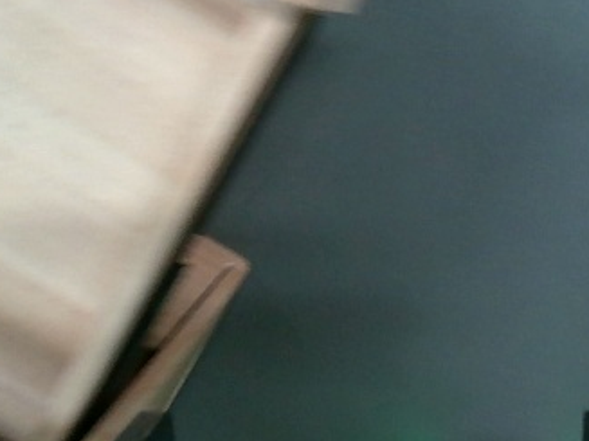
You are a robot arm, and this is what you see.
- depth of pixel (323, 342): 672 millimetres.
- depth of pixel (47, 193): 364 millimetres.
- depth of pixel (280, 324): 674 millimetres.
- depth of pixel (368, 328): 658 millimetres.
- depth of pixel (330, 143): 607 millimetres.
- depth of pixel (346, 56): 580 millimetres.
